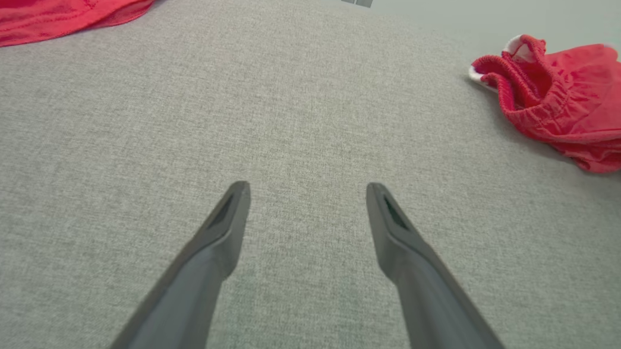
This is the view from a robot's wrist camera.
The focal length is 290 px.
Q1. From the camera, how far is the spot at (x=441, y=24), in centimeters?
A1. about 73.9 cm

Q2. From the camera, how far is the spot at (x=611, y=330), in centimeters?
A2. about 15.9 cm

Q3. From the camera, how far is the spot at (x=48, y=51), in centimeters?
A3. about 19.3 cm

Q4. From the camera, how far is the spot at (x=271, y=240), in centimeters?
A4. about 14.7 cm

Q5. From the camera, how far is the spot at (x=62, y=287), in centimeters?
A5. about 11.6 cm

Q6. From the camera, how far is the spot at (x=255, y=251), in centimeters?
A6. about 14.2 cm

